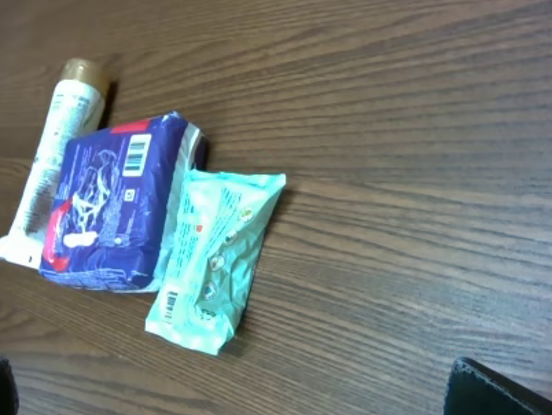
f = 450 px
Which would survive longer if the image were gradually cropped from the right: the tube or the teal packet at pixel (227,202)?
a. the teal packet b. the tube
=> b
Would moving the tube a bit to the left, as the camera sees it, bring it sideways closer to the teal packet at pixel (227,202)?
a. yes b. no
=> b
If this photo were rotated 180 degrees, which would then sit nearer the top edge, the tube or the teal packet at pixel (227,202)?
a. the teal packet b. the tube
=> a
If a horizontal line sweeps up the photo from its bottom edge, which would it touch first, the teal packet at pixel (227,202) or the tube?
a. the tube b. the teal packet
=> b
